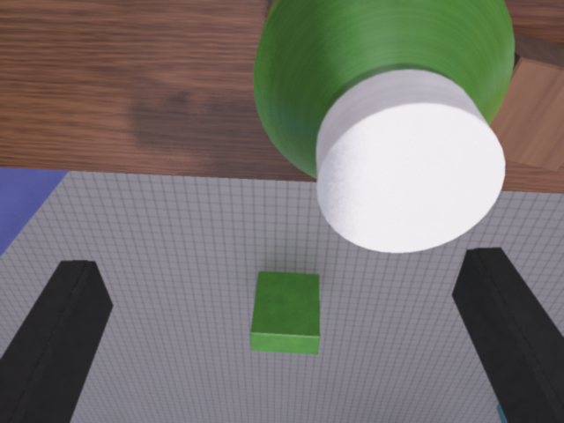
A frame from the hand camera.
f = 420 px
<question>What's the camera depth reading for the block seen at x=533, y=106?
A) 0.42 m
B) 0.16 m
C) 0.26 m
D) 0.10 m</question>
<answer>B)</answer>
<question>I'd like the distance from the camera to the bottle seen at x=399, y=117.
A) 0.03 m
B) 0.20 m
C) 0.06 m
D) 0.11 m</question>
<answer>C)</answer>
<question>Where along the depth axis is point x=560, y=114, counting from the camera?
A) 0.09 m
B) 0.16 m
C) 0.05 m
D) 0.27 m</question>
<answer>B)</answer>
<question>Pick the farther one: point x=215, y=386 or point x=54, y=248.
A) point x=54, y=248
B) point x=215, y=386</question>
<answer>B)</answer>
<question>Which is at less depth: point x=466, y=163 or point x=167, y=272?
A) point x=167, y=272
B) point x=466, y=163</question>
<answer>B)</answer>
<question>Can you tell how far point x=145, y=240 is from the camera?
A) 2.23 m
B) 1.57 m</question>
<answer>B)</answer>
